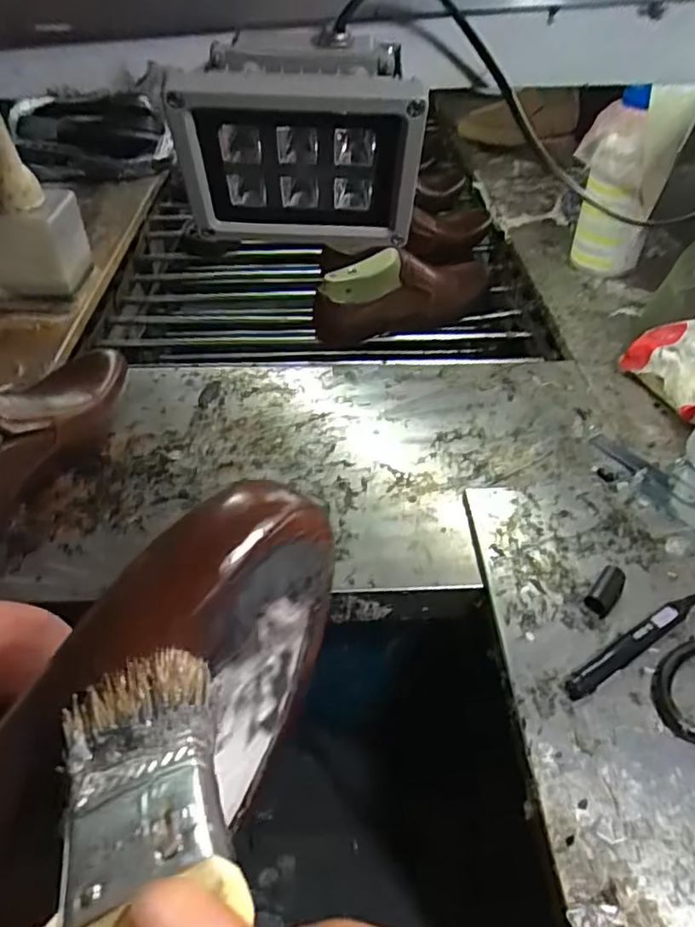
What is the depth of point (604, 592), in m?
0.43
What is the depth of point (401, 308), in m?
0.77
